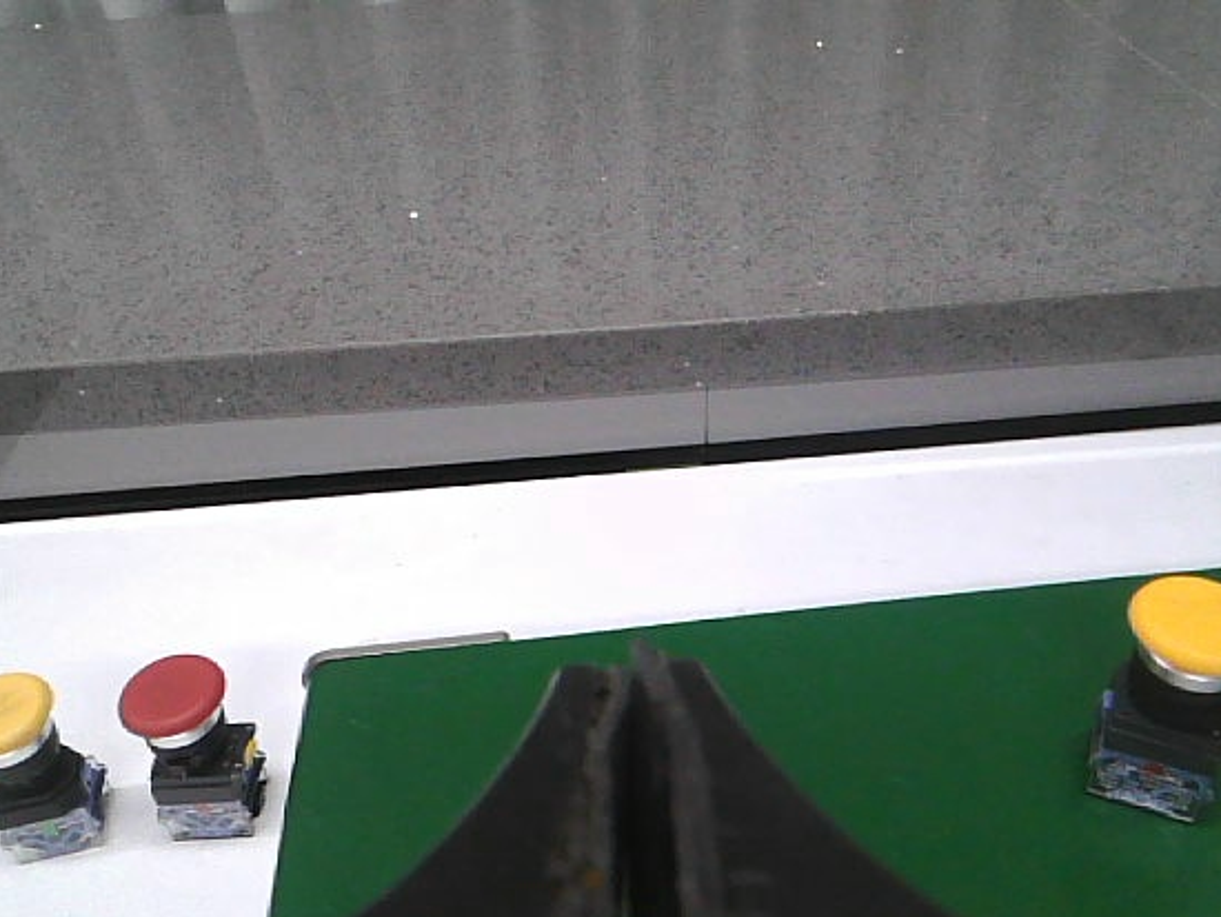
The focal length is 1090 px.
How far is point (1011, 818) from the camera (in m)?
0.36
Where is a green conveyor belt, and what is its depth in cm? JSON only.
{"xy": [929, 720], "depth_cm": 38.8}
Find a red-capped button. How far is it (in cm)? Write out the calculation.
Position in the image: (174, 693)
Endpoints: (120, 697), (223, 697)
Apparent span = 223 − 120 = 103 px
Real span ≈ 3.8 cm
Distance = focal length × real span / apparent span = 1090 × 3.8 / 103 = 40.2 cm
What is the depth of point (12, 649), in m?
0.53
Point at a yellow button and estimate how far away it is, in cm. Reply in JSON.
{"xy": [1202, 627], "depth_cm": 32.1}
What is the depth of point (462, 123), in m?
0.79
